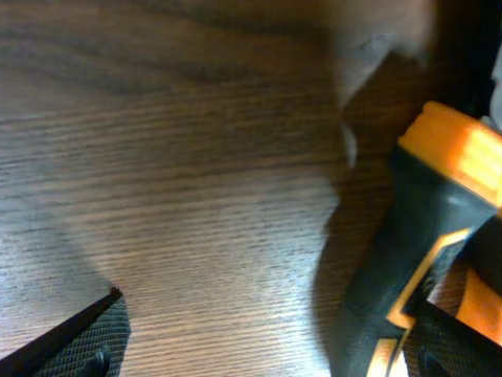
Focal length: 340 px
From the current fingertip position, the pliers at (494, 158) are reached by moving 0.043 metres right, 0.050 metres up and 0.013 metres back.
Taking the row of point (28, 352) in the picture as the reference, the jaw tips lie above it.
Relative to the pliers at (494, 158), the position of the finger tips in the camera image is lower.
